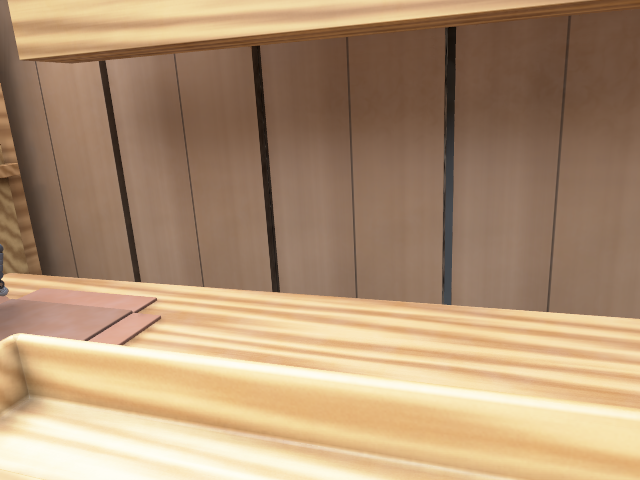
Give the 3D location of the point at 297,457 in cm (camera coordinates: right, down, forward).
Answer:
(-1.9, 18.2, 41.7)

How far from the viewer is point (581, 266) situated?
3.348ft

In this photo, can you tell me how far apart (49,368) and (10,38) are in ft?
3.815

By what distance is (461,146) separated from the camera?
102.9 centimetres

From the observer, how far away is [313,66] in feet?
3.540

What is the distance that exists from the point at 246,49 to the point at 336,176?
347mm

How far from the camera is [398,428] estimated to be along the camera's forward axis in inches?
15.70

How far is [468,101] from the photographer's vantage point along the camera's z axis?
100.1cm

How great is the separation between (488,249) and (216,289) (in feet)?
1.923

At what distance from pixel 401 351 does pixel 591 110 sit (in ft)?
2.143

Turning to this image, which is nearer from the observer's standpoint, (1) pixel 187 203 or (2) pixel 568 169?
(2) pixel 568 169

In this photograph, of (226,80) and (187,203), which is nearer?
(226,80)

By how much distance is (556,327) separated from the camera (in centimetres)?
64.0

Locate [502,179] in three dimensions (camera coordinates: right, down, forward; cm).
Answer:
(37.4, -12.4, 102.2)

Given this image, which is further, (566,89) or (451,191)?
(451,191)

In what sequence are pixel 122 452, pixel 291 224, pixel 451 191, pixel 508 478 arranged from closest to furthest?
pixel 508 478
pixel 122 452
pixel 451 191
pixel 291 224

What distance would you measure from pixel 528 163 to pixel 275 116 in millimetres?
552

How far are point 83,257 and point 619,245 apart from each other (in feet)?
4.427

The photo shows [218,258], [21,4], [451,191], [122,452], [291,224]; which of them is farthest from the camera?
[218,258]

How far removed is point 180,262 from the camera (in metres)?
1.332

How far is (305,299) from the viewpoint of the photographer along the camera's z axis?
776 mm

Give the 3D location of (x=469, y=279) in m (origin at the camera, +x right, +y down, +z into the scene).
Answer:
(0.330, 0.087, 1.101)

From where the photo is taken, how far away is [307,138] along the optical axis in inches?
44.39
